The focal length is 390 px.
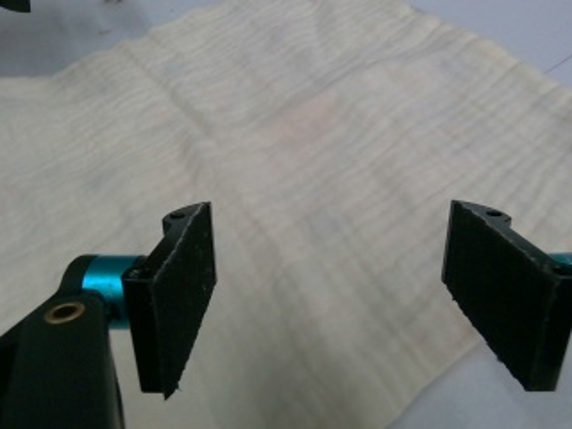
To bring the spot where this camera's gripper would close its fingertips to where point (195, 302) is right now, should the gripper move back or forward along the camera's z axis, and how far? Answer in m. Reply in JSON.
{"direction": "back", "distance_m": 0.024}

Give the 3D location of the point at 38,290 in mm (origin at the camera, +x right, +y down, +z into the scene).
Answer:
(-109, 33, 171)

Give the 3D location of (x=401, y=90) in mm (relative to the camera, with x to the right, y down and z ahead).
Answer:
(62, -67, 209)

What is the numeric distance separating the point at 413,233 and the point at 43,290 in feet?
0.527

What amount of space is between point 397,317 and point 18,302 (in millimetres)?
159

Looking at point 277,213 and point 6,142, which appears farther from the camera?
point 6,142

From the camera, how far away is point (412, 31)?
0.239 meters

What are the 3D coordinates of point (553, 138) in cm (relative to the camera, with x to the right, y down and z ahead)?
(12.2, -3.5, 17.5)

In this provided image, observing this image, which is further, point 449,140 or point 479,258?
point 449,140

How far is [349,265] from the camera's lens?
154 mm

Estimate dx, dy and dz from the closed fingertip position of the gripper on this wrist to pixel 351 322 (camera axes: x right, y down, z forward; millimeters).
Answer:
(14, 33, 28)

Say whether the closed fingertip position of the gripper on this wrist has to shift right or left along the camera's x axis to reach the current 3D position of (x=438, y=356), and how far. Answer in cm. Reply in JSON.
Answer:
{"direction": "right", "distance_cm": 4.2}

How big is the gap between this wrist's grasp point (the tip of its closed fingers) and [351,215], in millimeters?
58

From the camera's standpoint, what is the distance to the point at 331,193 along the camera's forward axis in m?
0.176

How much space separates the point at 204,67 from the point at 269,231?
139mm

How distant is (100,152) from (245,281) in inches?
4.83

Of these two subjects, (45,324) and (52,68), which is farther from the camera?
(52,68)

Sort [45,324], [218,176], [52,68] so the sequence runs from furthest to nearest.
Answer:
1. [52,68]
2. [218,176]
3. [45,324]

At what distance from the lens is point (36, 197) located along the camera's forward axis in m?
0.205

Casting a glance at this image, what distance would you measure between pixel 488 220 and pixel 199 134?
16.4 centimetres

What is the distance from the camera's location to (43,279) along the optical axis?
0.569 feet

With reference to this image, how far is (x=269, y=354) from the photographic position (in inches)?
5.46

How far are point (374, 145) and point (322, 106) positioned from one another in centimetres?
4.1

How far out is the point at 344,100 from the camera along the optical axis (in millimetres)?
211

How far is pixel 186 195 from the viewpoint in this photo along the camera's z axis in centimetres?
18.9

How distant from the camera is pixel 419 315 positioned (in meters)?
0.138

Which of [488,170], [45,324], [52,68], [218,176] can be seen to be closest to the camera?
[45,324]
